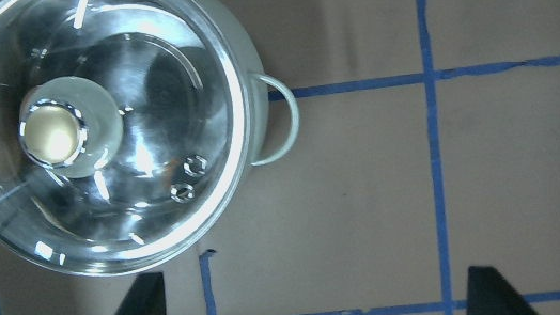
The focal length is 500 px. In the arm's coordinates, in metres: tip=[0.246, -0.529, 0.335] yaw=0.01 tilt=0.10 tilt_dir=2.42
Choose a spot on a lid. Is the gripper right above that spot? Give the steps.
Lid: at (145, 166)
Where the gripper would land: (313, 143)
Gap right in the picture ≈ -0.158 m
Gap up in the picture ≈ -0.014 m
Picture right, in the arm's axes = (cos(yaw), sin(yaw)) = (cos(0.01), sin(0.01)) = (1.000, 0.010)
Picture up, in the arm's axes = (-sin(yaw), cos(yaw)) = (-0.010, 1.000)
Move = gap right · picture right + gap up · picture up = -0.158 · (1.000, 0.010) + (-0.014) · (-0.010, 1.000) = (-0.158, -0.016) m
Target = tip + move = (0.246, -0.529) + (-0.158, -0.016) = (0.088, -0.545) m
Length of the move = √((-0.158)² + (-0.016)²) = 0.159 m
Lined up (within 0.02 m)? 0.159 ≥ 0.02, so no
